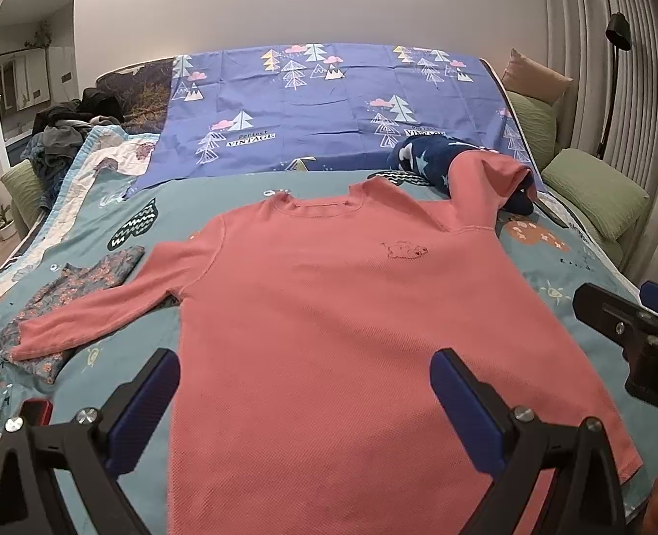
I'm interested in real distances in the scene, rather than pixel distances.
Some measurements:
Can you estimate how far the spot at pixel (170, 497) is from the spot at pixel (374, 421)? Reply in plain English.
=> Roughly 14 cm in a straight line.
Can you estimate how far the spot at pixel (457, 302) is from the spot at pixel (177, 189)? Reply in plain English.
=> Roughly 61 cm in a straight line.
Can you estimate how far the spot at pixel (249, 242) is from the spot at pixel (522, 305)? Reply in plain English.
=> Roughly 30 cm in a straight line.
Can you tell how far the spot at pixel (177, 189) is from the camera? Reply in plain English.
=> The depth is 60 cm.
